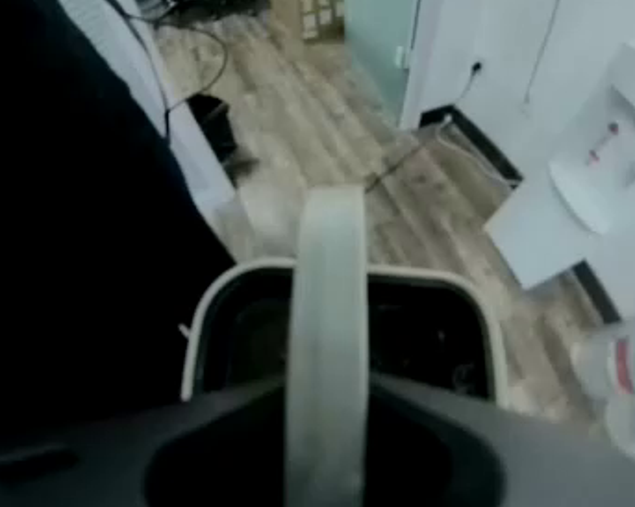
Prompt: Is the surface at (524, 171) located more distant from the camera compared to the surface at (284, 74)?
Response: No

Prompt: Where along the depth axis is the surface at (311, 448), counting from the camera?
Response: Approximately 6.9 cm

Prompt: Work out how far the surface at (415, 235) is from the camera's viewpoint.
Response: Approximately 101.3 cm

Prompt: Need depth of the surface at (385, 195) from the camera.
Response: Approximately 109.2 cm

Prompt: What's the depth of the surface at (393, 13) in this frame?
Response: Approximately 86.7 cm

